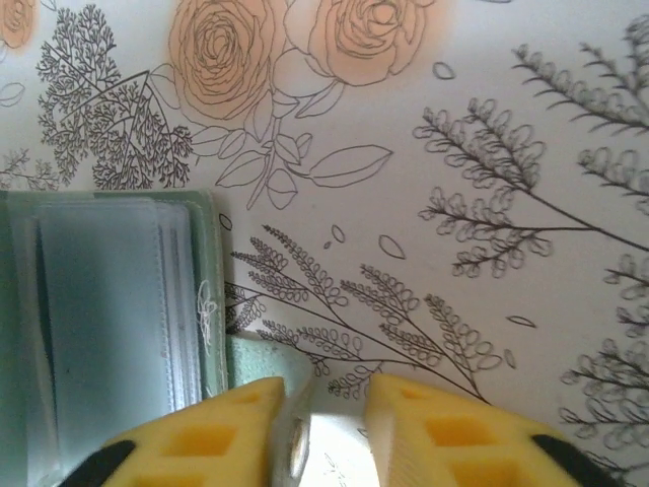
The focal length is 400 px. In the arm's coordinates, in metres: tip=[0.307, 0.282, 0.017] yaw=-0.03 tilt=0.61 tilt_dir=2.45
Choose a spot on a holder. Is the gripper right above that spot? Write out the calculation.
Holder: at (113, 304)
Spot straight below the gripper: (340, 387)
Gap right in the picture ≈ -0.057 m
Gap up in the picture ≈ 0.019 m
Picture right, in the arm's axes = (cos(yaw), sin(yaw)) = (cos(-0.03), sin(-0.03)) = (1.000, -0.030)
Picture up, in the arm's axes = (-sin(yaw), cos(yaw)) = (0.030, 1.000)
Move = gap right × picture right + gap up × picture up = -0.057 × (1.000, -0.030) + 0.019 × (0.030, 1.000) = (-0.056, 0.021) m
New position = tip + move = (0.307, 0.282) + (-0.056, 0.021) = (0.251, 0.303) m
Distance to move = √((-0.056)² + 0.021²) = 0.060 m
Lined up (within 0.02 m)? 0.060 ≥ 0.02, so no
